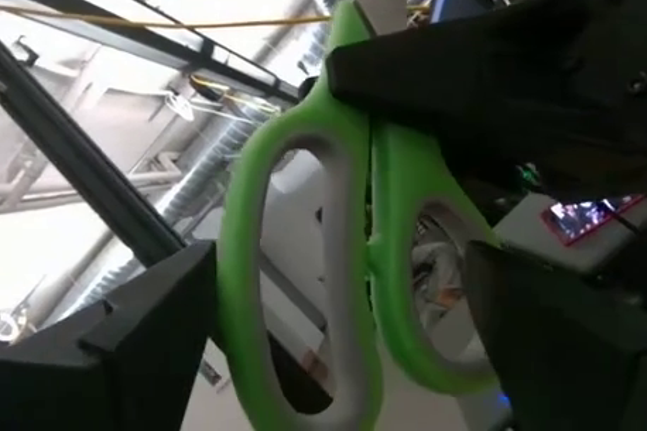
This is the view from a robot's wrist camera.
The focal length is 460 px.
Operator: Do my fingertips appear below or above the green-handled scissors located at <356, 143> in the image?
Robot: below
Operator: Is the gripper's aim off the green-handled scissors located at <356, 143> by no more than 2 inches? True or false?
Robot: true
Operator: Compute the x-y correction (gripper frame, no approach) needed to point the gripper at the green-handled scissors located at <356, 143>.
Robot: 0.1 inches right, 1.0 inches up
